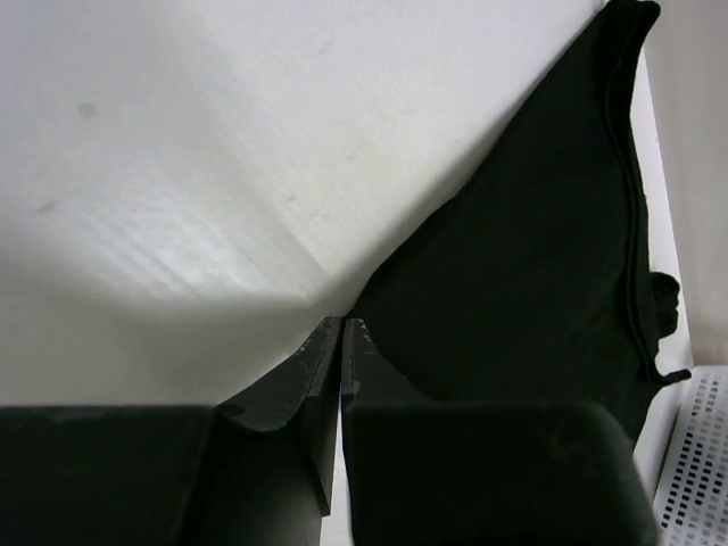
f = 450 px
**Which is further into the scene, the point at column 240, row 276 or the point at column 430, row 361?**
The point at column 430, row 361.

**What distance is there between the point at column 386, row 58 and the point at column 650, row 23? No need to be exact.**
231 millimetres.

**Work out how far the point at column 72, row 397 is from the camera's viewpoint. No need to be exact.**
107 millimetres.

